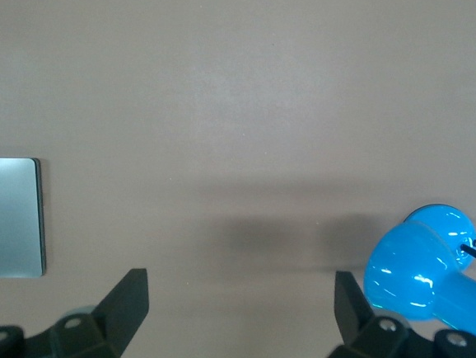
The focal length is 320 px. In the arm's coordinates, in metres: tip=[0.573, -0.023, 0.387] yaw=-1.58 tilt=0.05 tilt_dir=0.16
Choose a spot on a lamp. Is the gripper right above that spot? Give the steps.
Lamp: at (414, 279)
Spot straight below the gripper: (259, 180)
Gap right in the image ≈ 0.166 m
Gap up in the image ≈ -0.076 m
Image right, in the arm's axes = (cos(yaw), sin(yaw)) = (cos(-1.58), sin(-1.58)) = (-0.009, -1.000)
Image up, in the arm's axes = (-sin(yaw), cos(yaw)) = (1.000, -0.009)
Move = gap right × image right + gap up × image up = 0.166 × (-0.009, -1.000) + (-0.076) × (1.000, -0.009) = (-0.077, -0.165) m
Target = tip + move = (0.573, -0.023) + (-0.077, -0.165) = (0.496, -0.188) m
Length of the move = √((-0.077)² + (-0.165)²) = 0.182 m
Lined up (within 0.02 m)? 0.182 ≥ 0.02, so no
